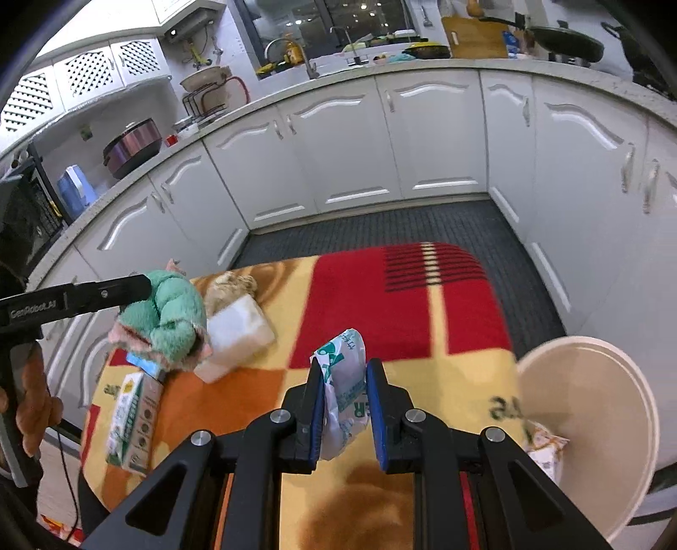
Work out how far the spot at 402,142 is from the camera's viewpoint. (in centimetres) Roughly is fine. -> Maybe 103cm.
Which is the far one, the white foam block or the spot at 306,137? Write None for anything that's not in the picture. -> Farther: the spot at 306,137
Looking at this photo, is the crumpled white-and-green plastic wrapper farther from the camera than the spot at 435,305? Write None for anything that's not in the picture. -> no
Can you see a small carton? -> yes
